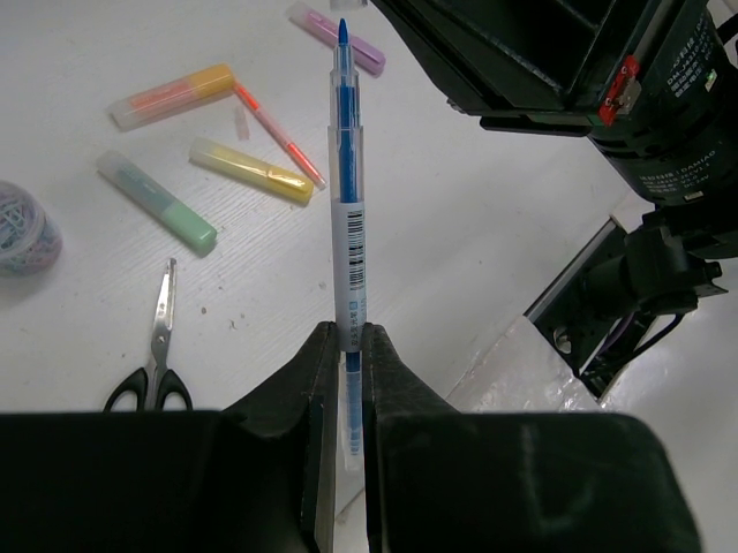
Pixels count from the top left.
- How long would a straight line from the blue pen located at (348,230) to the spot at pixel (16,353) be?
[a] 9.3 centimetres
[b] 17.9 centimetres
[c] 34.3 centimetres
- [c]
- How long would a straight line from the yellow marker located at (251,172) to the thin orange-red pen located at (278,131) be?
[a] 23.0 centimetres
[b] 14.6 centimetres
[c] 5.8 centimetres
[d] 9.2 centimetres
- [c]
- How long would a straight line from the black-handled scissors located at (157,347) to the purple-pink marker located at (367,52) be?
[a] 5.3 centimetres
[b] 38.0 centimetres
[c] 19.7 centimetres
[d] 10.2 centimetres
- [b]
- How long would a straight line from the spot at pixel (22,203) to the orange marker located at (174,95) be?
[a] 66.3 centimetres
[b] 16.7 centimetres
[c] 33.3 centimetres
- [b]
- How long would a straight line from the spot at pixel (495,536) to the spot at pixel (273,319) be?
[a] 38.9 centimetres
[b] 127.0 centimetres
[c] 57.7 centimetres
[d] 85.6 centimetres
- [a]
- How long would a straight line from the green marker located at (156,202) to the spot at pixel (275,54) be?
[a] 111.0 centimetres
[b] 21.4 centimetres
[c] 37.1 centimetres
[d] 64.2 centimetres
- [b]
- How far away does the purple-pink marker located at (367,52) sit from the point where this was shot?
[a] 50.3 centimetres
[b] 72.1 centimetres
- [a]
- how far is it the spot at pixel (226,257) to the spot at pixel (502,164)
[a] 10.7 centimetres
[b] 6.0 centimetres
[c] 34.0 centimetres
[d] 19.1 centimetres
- [c]
